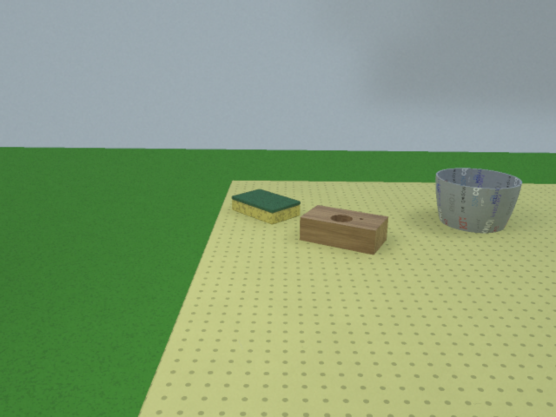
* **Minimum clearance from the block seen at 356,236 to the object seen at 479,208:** 108 millimetres
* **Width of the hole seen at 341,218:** 30 millimetres
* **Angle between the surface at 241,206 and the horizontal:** 89 deg
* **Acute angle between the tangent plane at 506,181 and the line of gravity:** 4 deg
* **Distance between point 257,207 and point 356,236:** 178 millimetres
